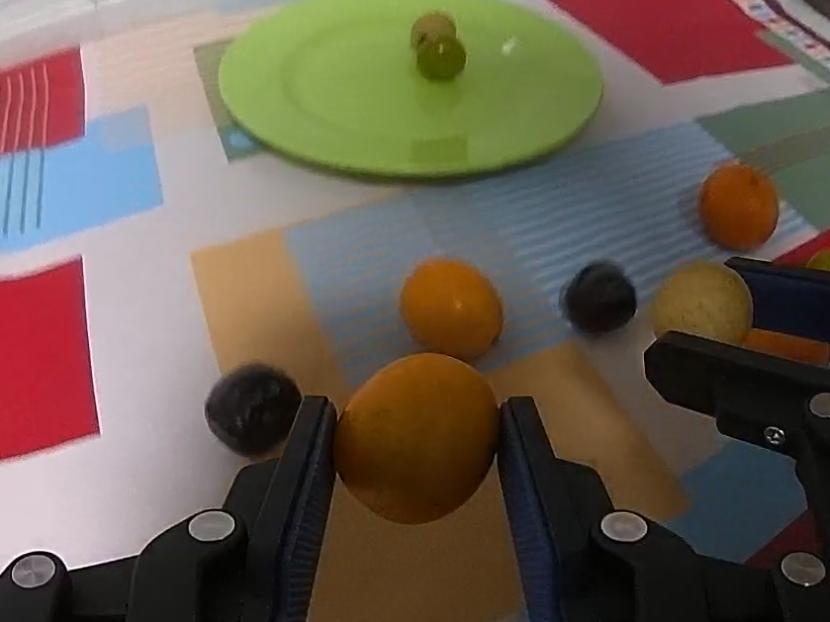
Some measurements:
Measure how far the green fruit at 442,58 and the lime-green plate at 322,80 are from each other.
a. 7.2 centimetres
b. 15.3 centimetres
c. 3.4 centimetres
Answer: a.
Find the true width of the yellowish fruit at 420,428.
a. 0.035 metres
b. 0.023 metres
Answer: a.
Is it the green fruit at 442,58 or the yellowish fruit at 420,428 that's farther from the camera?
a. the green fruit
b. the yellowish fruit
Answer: a.
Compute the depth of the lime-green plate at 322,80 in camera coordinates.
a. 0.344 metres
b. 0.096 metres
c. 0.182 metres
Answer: a.
